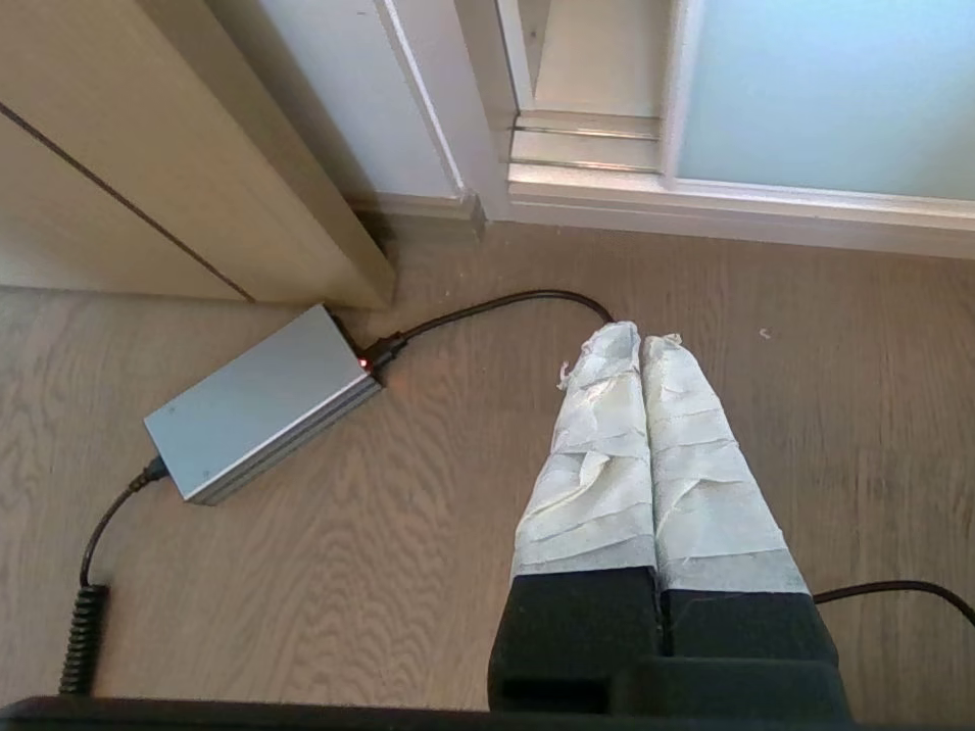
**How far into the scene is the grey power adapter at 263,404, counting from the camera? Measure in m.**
0.665 m

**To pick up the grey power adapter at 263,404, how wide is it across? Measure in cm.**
11.0 cm

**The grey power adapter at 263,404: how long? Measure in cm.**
21.0 cm

